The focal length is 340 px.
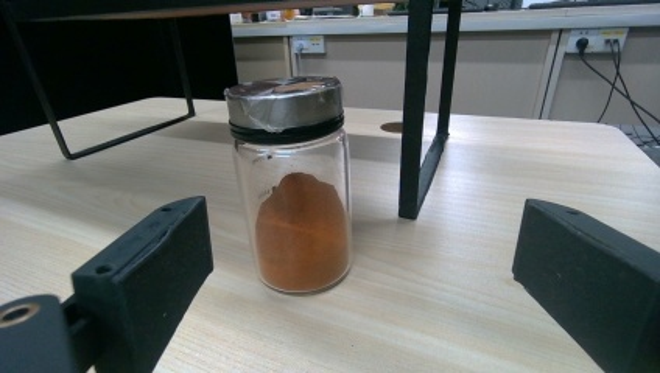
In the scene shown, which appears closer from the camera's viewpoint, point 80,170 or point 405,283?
point 405,283

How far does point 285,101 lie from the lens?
6.39 inches

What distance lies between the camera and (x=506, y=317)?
0.630 feet

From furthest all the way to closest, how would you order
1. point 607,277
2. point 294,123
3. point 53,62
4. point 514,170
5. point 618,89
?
1. point 618,89
2. point 53,62
3. point 514,170
4. point 294,123
5. point 607,277

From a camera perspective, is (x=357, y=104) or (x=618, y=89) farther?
(x=357, y=104)

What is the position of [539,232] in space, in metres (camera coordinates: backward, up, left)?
(-0.085, -0.011, -0.053)

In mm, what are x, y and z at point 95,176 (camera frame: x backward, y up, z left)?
(-393, 12, 274)

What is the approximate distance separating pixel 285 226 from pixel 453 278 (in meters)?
0.117

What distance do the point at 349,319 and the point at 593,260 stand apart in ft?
0.480

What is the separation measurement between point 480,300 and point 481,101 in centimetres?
148.1

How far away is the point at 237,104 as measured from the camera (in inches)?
6.68

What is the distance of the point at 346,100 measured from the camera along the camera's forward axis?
68.95 inches

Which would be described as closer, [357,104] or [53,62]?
[53,62]

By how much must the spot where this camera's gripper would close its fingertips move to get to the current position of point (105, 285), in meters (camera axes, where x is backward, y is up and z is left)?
(0.055, -0.010, 0.047)

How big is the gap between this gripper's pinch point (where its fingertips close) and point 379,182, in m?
0.245

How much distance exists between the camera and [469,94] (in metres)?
1.499

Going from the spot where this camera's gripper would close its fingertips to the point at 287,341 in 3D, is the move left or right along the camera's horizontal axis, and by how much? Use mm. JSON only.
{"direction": "left", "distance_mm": 32}

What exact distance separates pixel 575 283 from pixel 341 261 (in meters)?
0.151

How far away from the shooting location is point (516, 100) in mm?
1440

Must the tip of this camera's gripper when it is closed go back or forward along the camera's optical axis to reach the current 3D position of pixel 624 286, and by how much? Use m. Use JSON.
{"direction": "back", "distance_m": 0.048}

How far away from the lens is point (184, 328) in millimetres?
193

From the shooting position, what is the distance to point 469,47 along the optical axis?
1.409m

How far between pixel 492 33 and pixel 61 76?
61.05 inches

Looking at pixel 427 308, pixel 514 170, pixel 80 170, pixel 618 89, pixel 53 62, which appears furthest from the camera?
pixel 618 89

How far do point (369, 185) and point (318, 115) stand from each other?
0.608 feet

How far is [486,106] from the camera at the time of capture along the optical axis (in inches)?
58.86

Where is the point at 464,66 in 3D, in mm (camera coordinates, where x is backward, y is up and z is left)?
(-1451, 520, -578)
